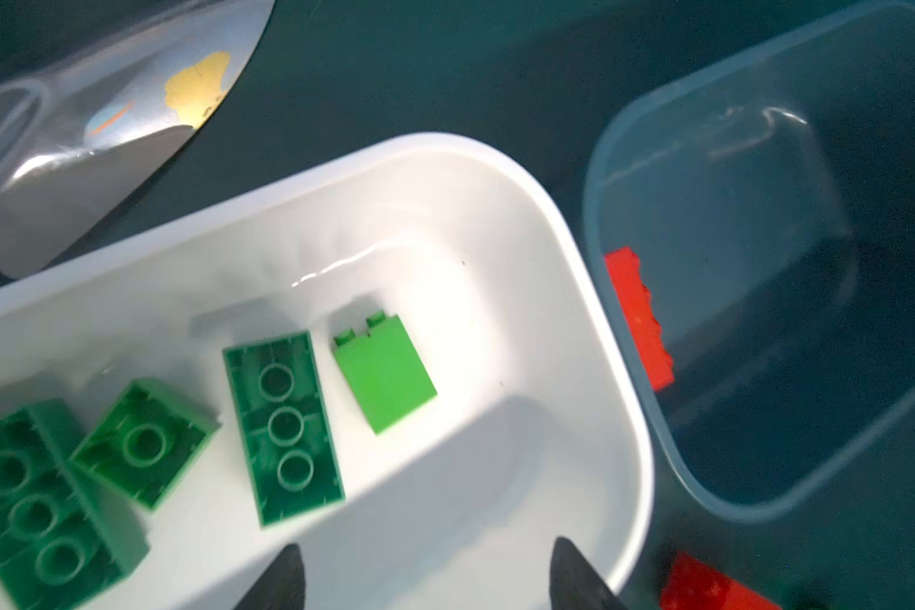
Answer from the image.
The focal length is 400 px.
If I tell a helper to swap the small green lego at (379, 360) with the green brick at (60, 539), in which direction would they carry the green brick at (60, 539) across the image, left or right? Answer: right
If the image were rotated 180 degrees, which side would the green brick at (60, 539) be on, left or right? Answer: right
